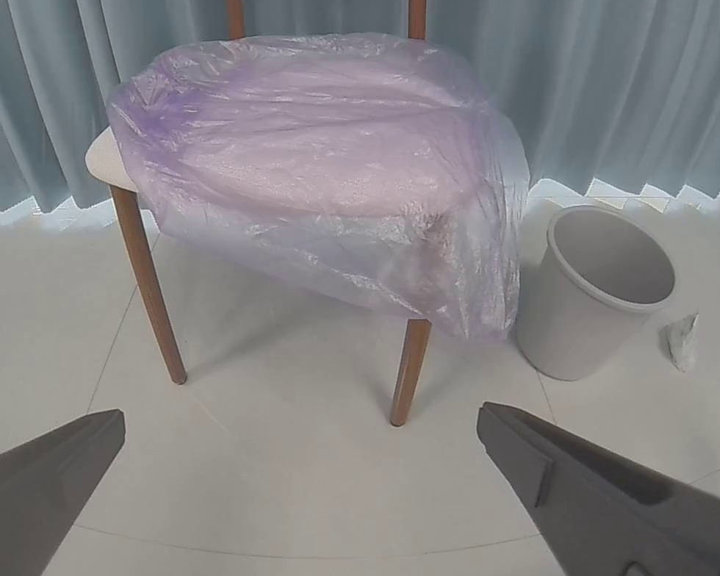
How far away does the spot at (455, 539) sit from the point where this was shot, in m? About 0.469 m
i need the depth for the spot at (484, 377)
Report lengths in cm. About 64.8 cm
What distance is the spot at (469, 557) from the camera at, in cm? About 45.3 cm
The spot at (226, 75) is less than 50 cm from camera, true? Yes
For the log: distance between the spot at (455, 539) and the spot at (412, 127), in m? About 0.504 m
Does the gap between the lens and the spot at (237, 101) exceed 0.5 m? No
